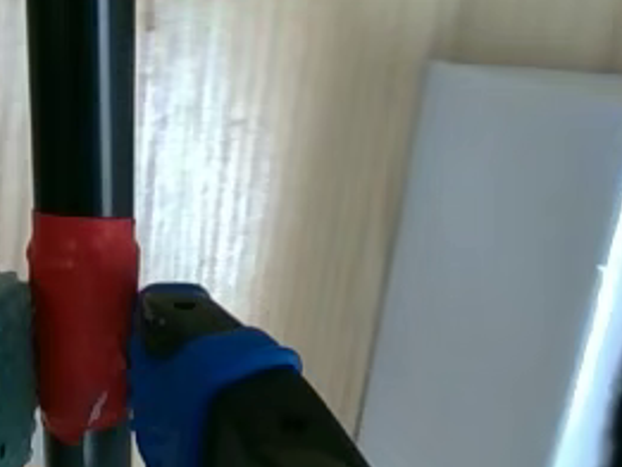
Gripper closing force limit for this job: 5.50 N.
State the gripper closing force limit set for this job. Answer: 5.50 N
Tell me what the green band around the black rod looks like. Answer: The band around the black rod is red, not green, and it looks slightly wrinkled and glossy.
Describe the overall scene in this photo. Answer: A gripper with blue material on one finger is at a black rod that has a red band around it. Behind them is a pale, wood-grained surface with a bright patch of glare. A plain whitish-grey flat-faced object takes up much of the right side.
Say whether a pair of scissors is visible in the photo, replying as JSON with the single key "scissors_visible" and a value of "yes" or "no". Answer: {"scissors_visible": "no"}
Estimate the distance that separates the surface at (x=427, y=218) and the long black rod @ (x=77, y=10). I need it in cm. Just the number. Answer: 19.8
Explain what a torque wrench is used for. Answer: A torque wrench is used to tighten a bolt or nut to a specific torque.
